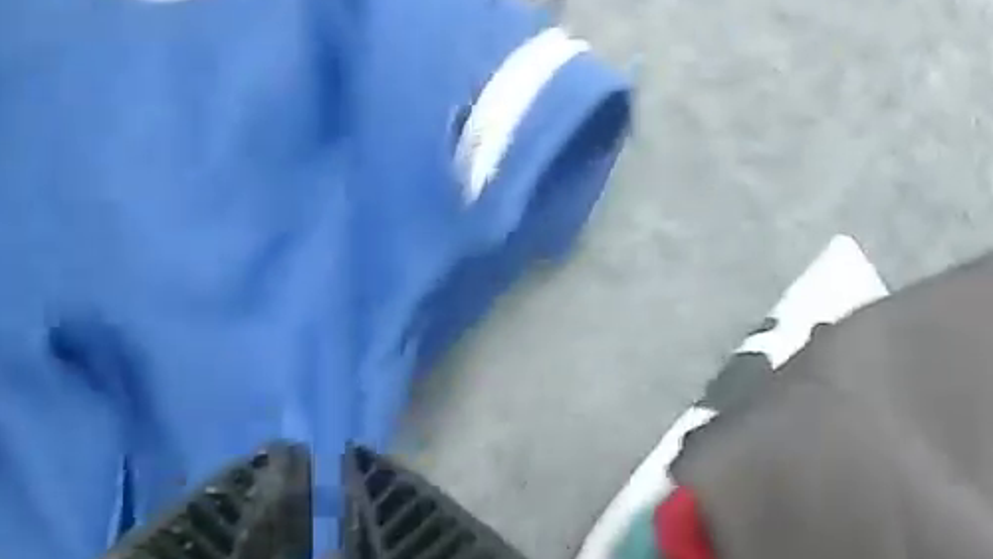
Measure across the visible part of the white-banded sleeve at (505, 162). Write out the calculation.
Real span ≈ 7.3 cm
Opposite edges: (346, 174), (617, 154)
Span in pixels = √((617 - 346)² + (174 - 154)²) = 272 px
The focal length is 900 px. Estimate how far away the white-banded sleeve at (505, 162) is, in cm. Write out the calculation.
Depth = focal length × real span / span in pixels = 900 × 7.3 / 272 = 24.2 cm
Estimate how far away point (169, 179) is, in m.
0.237
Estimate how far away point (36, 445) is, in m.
0.235
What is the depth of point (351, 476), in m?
0.127
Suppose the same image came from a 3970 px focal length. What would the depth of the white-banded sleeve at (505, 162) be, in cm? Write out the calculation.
Depth = focal length × real span / span in pixels = 3970 × 7.3 / 272 = 106.5 cm
